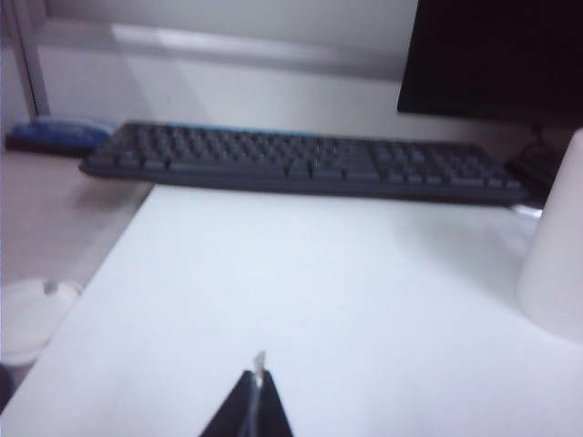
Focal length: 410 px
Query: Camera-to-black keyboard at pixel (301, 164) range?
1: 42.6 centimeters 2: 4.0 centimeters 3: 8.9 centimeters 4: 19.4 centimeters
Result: 1: 42.6 centimeters
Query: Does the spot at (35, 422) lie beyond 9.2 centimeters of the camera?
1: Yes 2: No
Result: 1: Yes
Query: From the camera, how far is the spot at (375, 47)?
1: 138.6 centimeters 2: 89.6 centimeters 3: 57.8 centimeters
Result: 3: 57.8 centimeters
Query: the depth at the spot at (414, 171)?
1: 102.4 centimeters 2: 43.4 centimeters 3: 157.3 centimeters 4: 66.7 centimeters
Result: 2: 43.4 centimeters
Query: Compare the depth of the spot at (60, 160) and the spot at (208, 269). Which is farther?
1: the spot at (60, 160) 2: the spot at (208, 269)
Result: 1: the spot at (60, 160)
